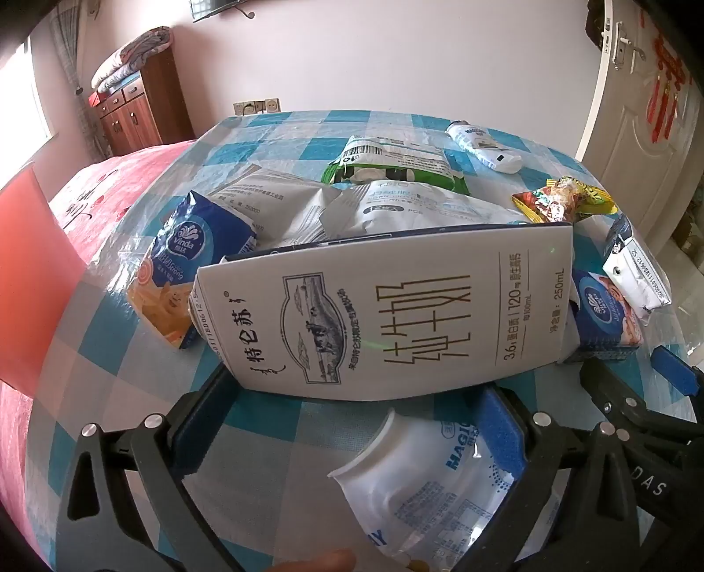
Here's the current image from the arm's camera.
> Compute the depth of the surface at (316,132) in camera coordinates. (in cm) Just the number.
25.6
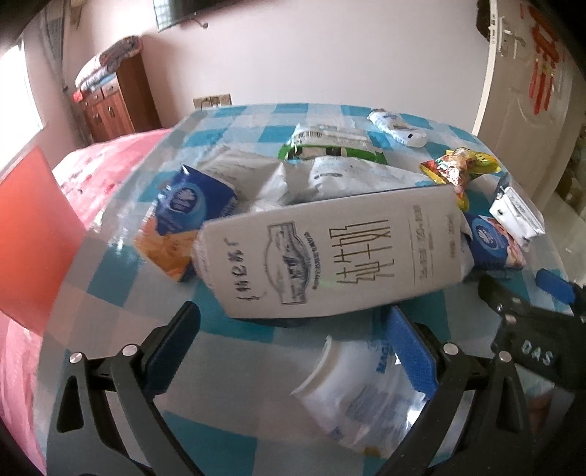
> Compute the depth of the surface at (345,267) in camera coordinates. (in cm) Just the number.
9.6
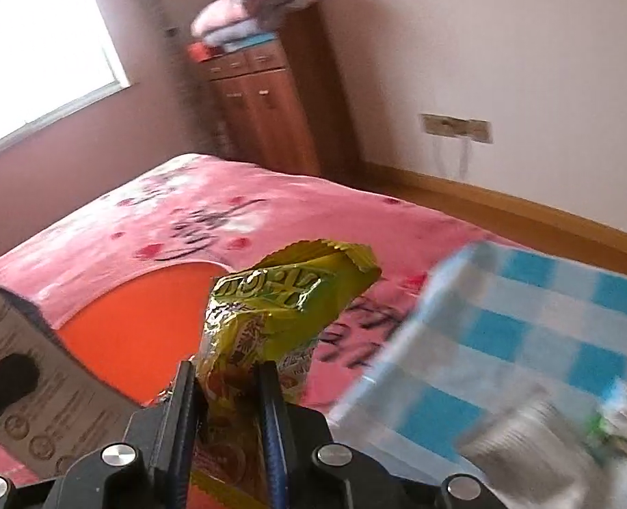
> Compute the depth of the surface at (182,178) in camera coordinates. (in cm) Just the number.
143.2
